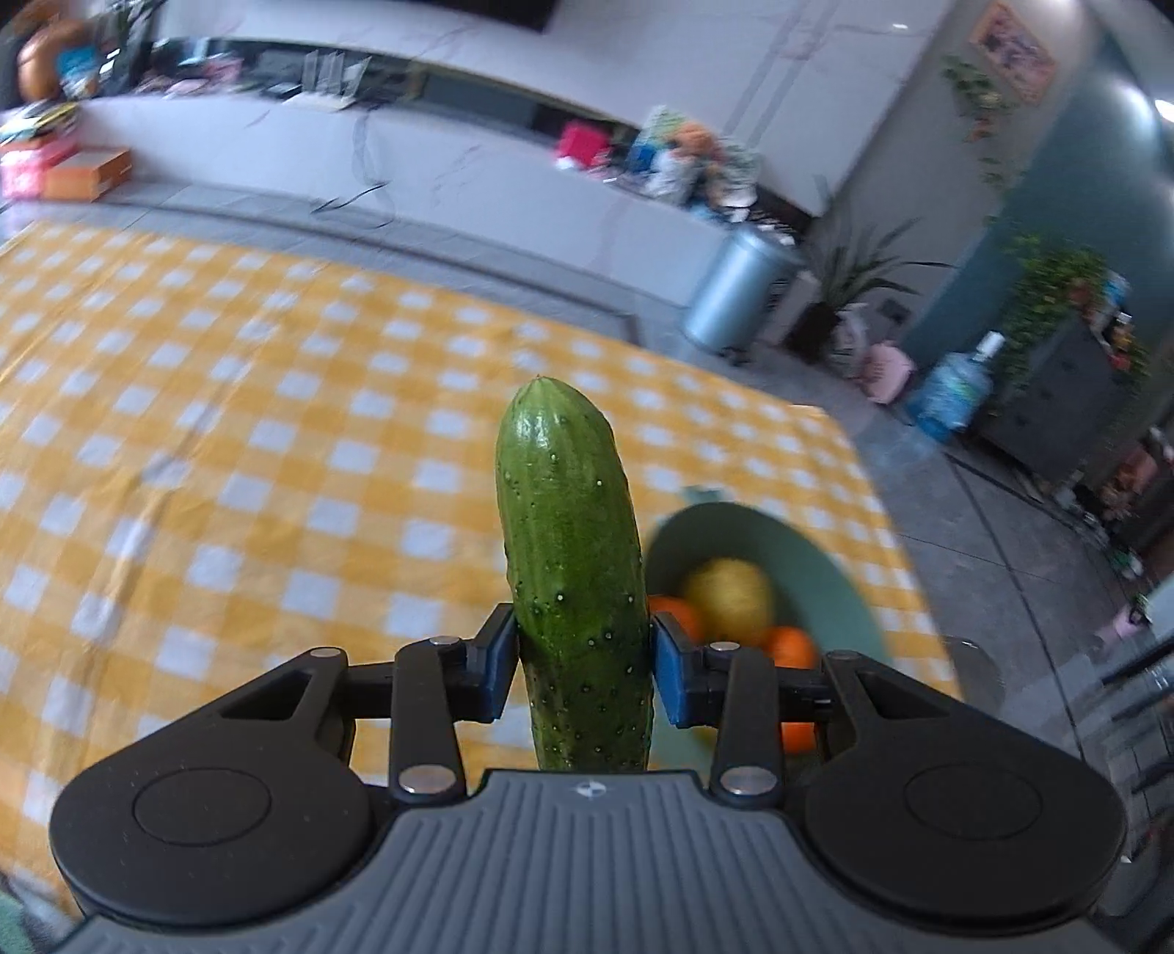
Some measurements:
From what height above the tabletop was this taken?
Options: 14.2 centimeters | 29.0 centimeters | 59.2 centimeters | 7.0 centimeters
29.0 centimeters
